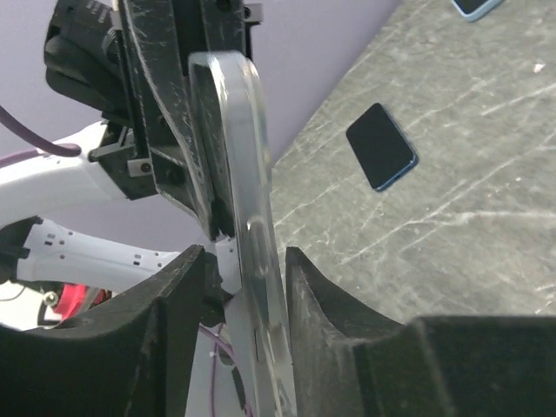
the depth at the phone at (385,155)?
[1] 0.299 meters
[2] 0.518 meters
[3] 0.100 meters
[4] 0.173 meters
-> [2] 0.518 meters
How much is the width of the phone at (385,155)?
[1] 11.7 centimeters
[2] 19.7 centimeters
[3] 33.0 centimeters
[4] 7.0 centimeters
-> [4] 7.0 centimeters
